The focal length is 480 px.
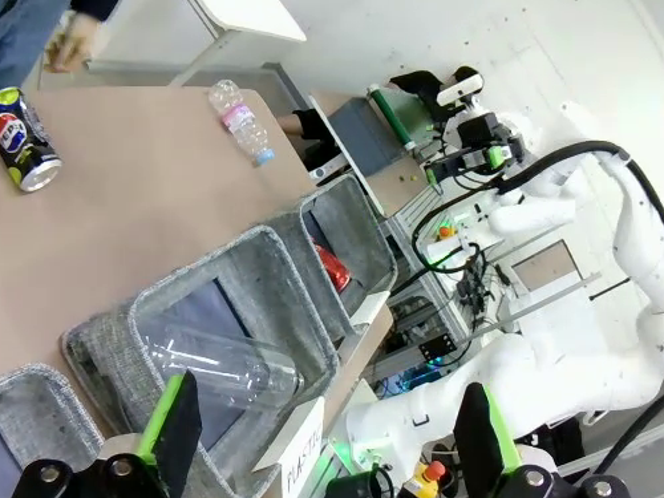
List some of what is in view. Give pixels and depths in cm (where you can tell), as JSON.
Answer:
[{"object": "red can", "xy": [328, 267]}, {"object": "black can", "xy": [24, 142], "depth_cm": 42.3}]

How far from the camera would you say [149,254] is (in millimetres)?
564

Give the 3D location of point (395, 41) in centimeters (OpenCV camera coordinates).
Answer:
(49.0, -156.2, 339.3)

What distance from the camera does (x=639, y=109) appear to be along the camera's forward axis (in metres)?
2.851

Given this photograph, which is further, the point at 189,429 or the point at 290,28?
the point at 290,28

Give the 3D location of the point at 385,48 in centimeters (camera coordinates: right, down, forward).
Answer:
(42.2, -152.1, 343.5)

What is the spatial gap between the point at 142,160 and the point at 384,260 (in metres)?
0.511

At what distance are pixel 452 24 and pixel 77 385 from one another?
3488 mm

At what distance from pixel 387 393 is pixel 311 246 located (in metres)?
1.783

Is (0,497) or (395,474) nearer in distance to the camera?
(0,497)

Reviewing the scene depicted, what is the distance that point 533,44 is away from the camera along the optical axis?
9.913ft

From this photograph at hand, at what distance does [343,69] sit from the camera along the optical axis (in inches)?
142.45

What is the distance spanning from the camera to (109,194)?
1.806 ft

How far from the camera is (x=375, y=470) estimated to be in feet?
2.702

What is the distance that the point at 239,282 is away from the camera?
62.8cm

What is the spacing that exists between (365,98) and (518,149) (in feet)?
4.508

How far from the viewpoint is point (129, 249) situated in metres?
0.541

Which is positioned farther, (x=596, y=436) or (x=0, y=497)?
(x=596, y=436)
